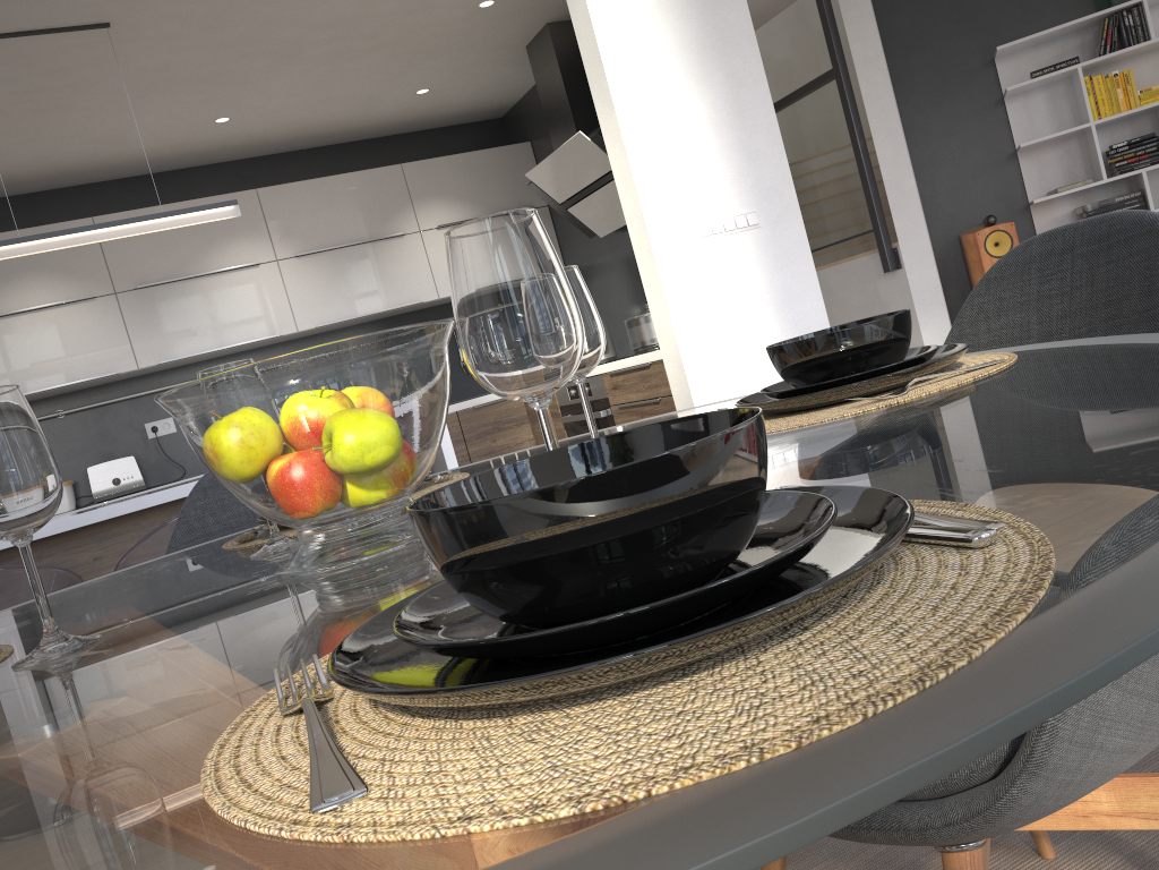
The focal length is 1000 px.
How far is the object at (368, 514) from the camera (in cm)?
144.5
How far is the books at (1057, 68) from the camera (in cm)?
611.3
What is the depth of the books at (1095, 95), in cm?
608.5
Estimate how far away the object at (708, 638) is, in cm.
45.7
